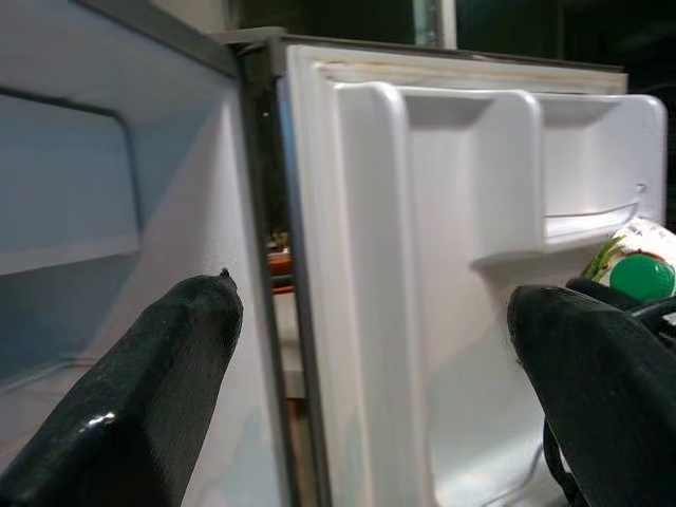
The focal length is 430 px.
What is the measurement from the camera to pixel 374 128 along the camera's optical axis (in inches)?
11.70

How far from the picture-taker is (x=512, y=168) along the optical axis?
13.83 inches

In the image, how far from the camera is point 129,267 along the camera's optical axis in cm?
37.0

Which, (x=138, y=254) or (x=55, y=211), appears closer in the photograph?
(x=55, y=211)

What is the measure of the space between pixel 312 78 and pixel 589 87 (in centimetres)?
31.7

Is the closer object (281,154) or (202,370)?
(202,370)

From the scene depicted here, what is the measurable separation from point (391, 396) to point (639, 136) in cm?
36.5

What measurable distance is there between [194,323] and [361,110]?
10.34 inches

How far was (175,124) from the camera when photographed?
0.343 meters

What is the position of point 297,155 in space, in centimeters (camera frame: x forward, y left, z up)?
(32.6, 3.4, 7.5)

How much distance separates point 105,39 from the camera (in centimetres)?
22.2

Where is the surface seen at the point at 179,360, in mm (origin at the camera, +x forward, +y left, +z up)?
(68, 26, -17)

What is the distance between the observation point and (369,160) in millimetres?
309

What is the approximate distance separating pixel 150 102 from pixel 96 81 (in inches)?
2.21

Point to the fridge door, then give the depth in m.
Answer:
(444,264), 0.390 m

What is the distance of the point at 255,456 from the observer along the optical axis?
373mm

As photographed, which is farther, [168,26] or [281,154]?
[281,154]

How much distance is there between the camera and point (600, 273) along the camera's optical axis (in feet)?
0.840
